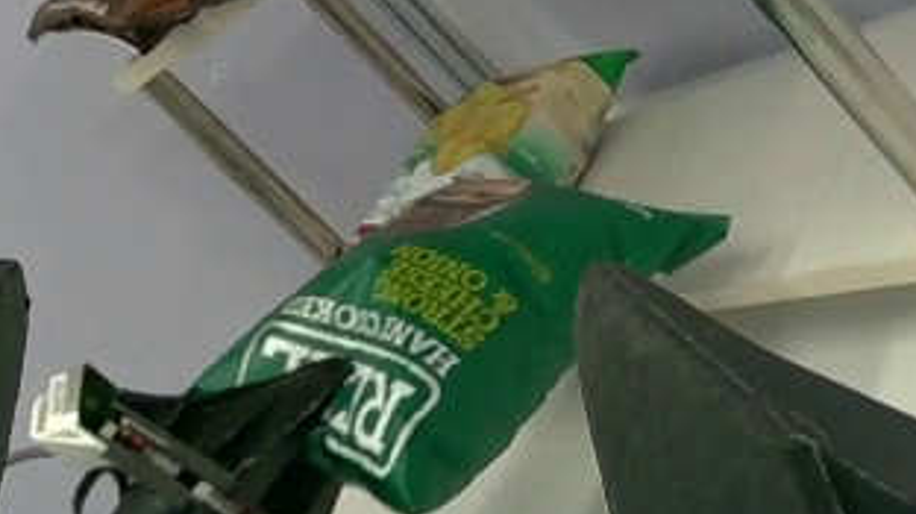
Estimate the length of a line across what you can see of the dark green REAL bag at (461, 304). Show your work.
True span ≈ 11.3 cm
Edge pixels: (389, 230), (546, 392)
Span in the image = sqrt((546 - 389)^2 + (392 - 230)^2) = 226 px
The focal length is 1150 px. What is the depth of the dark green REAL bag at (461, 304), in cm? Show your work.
Distance = focal length * true span / span in the image = 1150 * 11.3 / 226 = 57.5 cm
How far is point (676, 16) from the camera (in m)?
0.933
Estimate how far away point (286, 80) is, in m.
1.043
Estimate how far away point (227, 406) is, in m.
0.556
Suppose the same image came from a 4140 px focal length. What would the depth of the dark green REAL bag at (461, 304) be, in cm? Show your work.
Distance = focal length * true span / span in the image = 4140 * 11.3 / 226 = 207.0 cm
